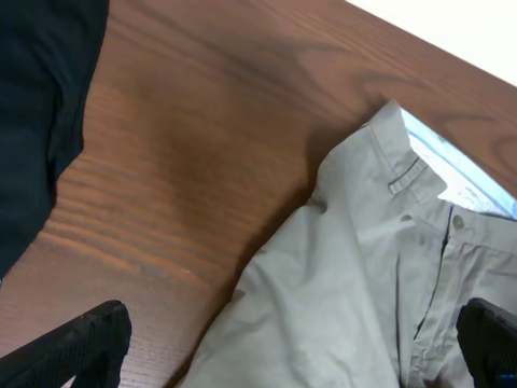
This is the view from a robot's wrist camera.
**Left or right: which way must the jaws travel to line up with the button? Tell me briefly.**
Easy: right.

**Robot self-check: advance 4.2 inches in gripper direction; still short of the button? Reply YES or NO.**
YES

